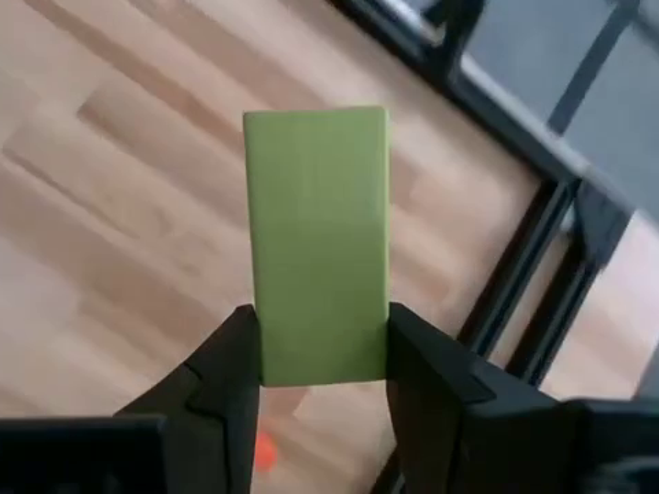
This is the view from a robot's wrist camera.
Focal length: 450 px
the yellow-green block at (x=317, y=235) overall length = 5.9 cm
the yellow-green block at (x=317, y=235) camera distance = 9.4 cm
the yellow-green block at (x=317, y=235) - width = 2.9 cm
